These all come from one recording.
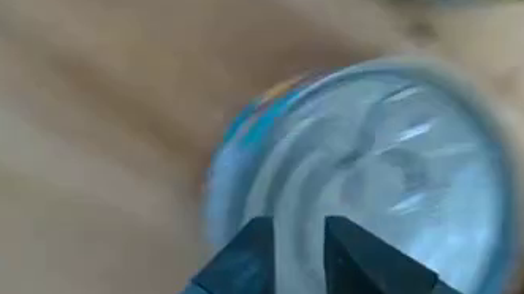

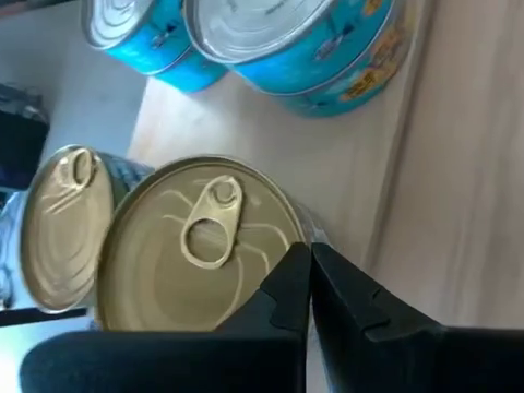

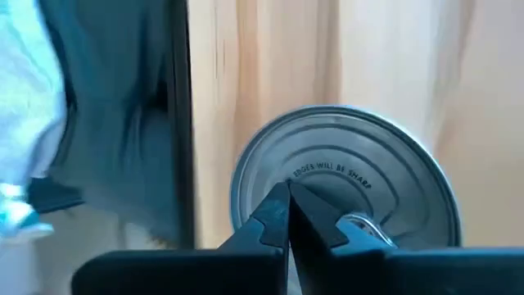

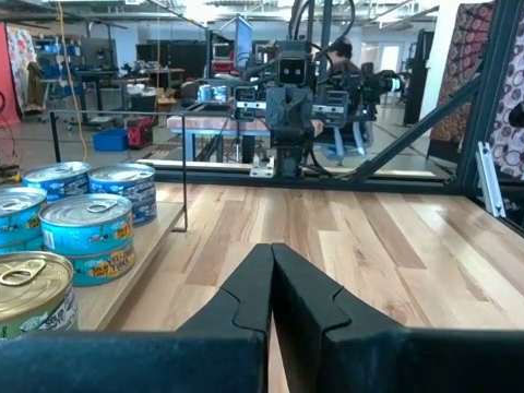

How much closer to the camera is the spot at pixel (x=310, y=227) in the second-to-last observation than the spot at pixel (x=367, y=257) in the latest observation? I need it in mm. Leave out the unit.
420
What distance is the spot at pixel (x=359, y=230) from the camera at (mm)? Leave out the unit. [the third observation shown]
66
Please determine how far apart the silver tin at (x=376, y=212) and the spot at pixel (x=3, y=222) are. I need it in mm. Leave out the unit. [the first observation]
102
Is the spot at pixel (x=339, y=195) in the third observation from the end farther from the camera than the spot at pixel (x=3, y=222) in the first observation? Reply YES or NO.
YES
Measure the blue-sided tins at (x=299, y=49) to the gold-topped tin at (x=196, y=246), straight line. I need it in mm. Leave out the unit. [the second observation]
81
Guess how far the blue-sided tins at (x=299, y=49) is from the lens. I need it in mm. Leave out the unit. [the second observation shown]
126
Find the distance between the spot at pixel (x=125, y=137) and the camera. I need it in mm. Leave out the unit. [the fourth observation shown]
4648
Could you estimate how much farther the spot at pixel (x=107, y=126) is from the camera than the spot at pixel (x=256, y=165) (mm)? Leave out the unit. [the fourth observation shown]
4074
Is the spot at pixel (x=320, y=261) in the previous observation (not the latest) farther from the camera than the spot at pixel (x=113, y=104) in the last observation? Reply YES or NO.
NO
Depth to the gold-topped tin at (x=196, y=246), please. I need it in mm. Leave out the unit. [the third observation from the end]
135
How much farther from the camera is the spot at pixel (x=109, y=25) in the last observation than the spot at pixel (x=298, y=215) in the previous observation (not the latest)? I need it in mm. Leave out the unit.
3976
